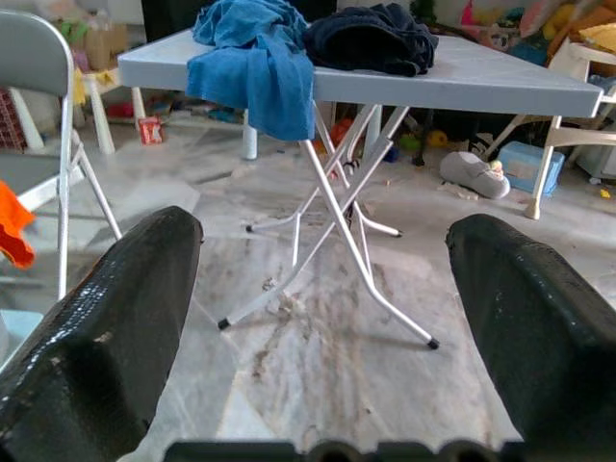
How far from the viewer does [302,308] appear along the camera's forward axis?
3.965 ft

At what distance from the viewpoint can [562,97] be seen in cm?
60.5

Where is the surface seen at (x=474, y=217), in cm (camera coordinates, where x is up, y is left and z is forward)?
(0.3, -4.2, 9.8)

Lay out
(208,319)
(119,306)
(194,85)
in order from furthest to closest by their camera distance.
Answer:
(208,319) > (194,85) > (119,306)

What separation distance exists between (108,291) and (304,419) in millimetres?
951

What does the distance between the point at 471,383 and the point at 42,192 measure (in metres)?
1.166

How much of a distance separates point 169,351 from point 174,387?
3.262ft

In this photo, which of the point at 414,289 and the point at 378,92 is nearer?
the point at 378,92

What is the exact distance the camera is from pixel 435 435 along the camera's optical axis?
89.0 centimetres

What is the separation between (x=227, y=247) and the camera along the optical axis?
4.759ft

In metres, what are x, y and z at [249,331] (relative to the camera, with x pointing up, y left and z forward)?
(-0.297, 0.169, 1.121)

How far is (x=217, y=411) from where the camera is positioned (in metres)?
0.913

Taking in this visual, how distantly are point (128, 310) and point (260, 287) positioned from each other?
123.9 centimetres

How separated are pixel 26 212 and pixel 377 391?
0.842 metres

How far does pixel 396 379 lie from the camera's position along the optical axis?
1.008 metres

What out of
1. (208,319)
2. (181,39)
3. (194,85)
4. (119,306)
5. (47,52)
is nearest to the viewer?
(119,306)

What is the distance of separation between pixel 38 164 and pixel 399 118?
37.16 inches

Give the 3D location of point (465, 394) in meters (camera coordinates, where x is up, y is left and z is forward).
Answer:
(-0.419, -0.394, 0.983)

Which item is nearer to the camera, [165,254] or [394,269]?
[165,254]

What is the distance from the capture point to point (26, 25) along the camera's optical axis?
0.935 metres

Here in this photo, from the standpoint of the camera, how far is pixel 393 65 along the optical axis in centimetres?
61.0

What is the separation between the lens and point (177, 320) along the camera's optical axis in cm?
8.8

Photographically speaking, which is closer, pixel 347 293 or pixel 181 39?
pixel 181 39
